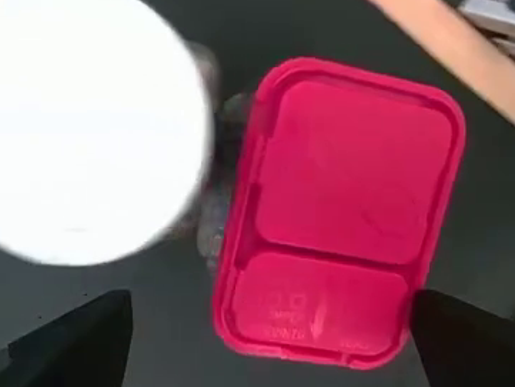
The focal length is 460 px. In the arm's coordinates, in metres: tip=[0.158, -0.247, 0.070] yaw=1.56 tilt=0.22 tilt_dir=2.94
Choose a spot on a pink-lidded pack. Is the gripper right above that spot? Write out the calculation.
Pink-lidded pack: pixel (355, 139)
Where the gripper would land: (270, 318)
Offset right in the picture ≈ 0.018 m
Offset up in the picture ≈ 0.041 m
Picture right, in the arm's axes = (cos(yaw), sin(yaw)) = (cos(1.56), sin(1.56)) = (0.011, 1.000)
Picture up, in the arm's axes = (-sin(yaw), cos(yaw)) = (-1.000, 0.011)
Move = offset right × picture right + offset up × picture up = 0.018 × (0.011, 1.000) + 0.041 × (-1.000, 0.011) = (-0.041, 0.018) m
Goal = tip + move = (0.158, -0.247) + (-0.041, 0.018) = (0.117, -0.229) m
Distance to move = √((-0.041)² + 0.018²) = 0.045 m
Lined up (within 0.02 m)? 0.045 ≥ 0.02, so no
